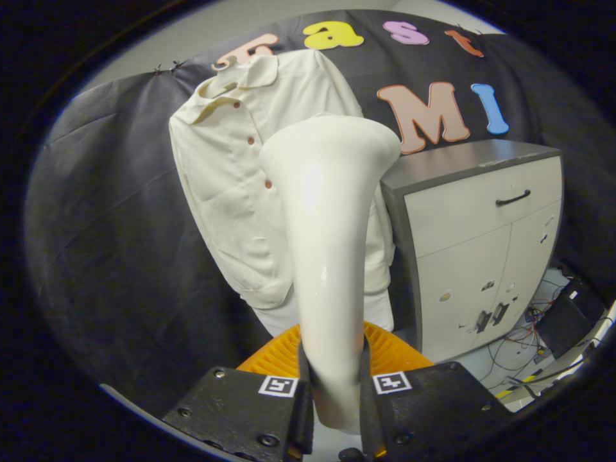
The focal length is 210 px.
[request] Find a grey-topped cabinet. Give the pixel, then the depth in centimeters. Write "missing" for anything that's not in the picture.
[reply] <486, 238>, 31 cm
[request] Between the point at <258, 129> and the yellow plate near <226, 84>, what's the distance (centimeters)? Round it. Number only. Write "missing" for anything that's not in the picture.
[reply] missing
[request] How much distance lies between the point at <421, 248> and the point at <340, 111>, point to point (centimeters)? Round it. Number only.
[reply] 31
